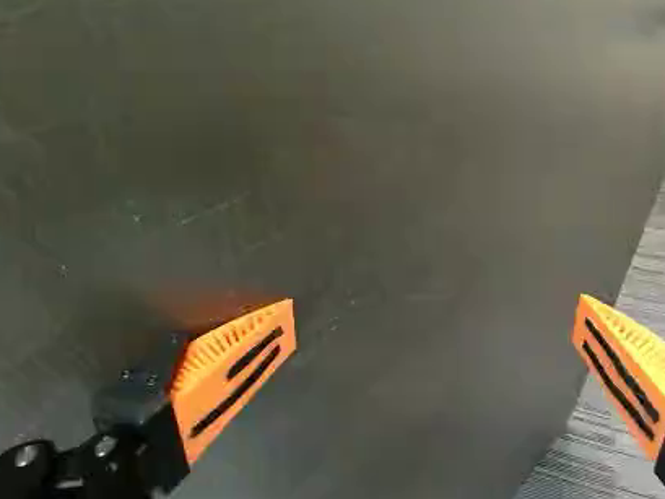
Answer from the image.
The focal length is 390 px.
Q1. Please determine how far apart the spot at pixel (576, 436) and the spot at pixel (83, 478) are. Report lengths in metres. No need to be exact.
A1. Roughly 1.15 m.

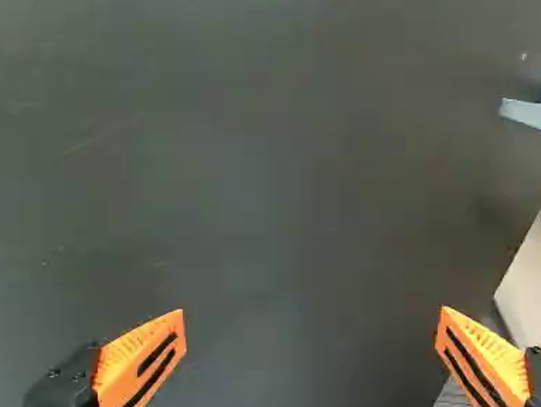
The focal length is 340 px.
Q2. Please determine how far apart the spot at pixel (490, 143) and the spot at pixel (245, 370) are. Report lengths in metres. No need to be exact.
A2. Roughly 0.39 m.

